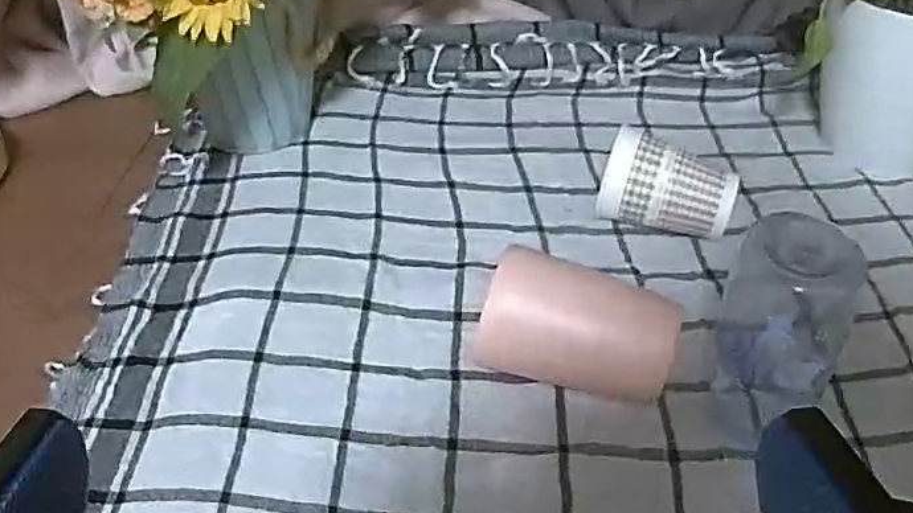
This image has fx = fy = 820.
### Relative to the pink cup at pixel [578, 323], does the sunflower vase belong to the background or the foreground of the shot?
the background

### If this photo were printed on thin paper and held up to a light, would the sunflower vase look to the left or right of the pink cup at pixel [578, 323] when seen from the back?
right

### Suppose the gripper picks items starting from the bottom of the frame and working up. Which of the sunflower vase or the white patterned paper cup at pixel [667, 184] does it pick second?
the sunflower vase

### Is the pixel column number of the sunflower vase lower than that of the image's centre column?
yes

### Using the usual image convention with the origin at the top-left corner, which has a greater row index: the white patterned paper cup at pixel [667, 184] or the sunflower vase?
the white patterned paper cup

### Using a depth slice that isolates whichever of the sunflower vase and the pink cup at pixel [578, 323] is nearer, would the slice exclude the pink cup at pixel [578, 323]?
no

